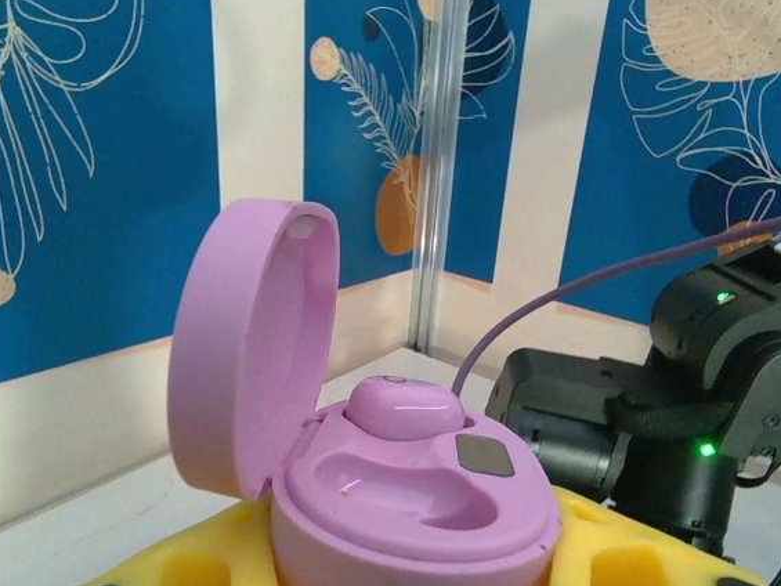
From the camera's view, the lid at (231, 409) is on which side of the earbud at (394, 407): right or left? -> Left.
If the arm picks up the earbud at (394, 407) and sets it down on the lid at (231, 409), is its sideways motion in the image rightward? -> No.
